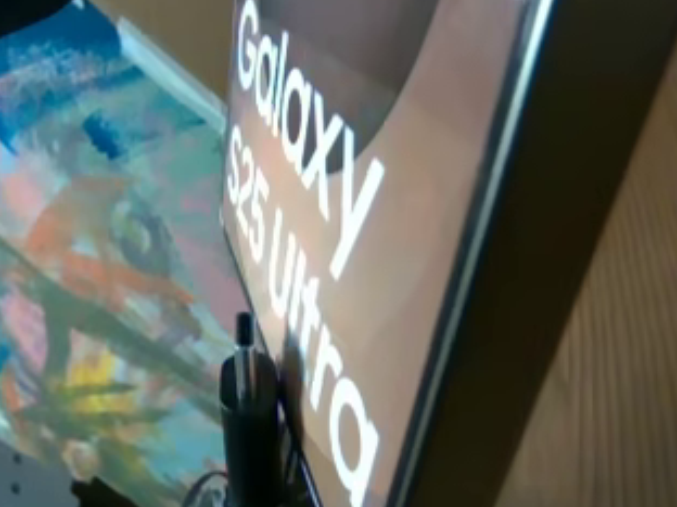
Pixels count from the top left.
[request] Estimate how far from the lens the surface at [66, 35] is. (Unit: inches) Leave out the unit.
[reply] 31.9
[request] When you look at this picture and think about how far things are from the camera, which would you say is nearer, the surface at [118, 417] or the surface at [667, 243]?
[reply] surface at [667, 243]
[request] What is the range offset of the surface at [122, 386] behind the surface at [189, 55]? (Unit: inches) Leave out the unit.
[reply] 16.6
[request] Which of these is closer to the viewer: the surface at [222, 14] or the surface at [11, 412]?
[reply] surface at [222, 14]
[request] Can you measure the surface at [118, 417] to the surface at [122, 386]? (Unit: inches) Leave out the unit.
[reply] 3.7
